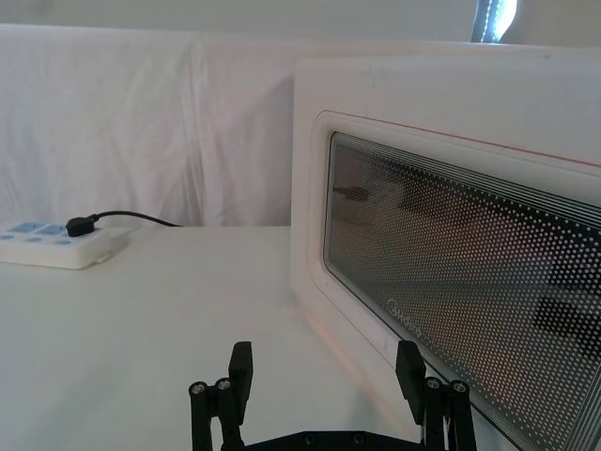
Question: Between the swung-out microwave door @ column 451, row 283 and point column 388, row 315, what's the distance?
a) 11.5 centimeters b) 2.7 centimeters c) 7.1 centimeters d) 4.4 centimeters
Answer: c)

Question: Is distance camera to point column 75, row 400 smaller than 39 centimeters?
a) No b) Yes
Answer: b)

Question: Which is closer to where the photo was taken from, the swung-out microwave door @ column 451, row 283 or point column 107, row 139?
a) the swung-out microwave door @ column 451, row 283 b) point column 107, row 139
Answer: a)

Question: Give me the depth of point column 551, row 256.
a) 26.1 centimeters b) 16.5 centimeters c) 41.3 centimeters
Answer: b)

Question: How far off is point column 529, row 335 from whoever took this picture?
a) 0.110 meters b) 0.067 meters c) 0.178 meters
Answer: c)

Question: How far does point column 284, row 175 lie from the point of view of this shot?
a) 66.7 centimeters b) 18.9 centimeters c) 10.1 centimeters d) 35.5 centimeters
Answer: a)

